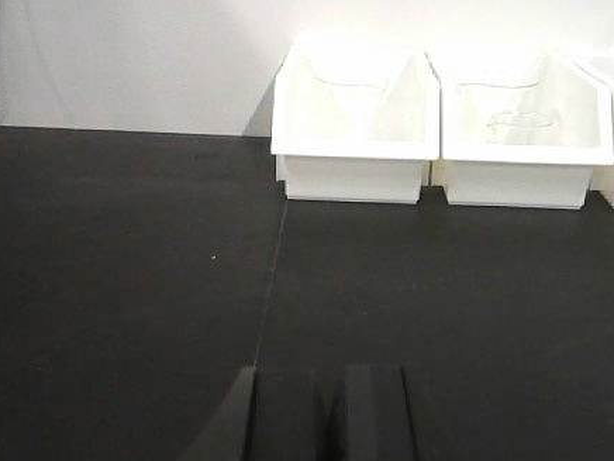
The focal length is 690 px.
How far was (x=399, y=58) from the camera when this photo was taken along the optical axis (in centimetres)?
81.3

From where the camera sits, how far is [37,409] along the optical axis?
0.390m

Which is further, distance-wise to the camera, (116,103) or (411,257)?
(116,103)

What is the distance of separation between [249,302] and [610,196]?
1.284ft

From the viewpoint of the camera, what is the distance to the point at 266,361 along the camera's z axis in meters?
0.432

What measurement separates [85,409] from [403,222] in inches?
13.34

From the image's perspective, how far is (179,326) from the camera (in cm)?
46.8

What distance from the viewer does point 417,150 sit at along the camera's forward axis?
63.4 centimetres

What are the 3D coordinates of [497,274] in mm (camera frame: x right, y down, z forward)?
(150, 35, 544)

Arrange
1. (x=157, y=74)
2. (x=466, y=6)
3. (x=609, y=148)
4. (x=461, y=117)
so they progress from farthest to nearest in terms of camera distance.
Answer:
(x=157, y=74)
(x=466, y=6)
(x=461, y=117)
(x=609, y=148)

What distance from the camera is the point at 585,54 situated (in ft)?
2.671

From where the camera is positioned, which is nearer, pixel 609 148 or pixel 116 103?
pixel 609 148

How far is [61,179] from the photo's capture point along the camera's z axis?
0.718 meters

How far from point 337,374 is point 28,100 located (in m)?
0.627

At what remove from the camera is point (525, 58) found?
81.2 centimetres

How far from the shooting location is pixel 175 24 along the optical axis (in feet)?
2.700

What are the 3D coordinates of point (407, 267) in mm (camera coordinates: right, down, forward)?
(80, 29, 552)

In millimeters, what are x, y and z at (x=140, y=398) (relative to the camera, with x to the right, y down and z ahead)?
(-95, 95, 399)

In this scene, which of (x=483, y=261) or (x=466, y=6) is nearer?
(x=483, y=261)

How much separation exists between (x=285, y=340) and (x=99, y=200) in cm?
29.7

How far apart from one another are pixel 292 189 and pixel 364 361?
0.277 meters

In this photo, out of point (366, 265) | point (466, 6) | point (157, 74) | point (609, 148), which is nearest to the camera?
point (366, 265)

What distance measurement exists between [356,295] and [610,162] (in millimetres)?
285
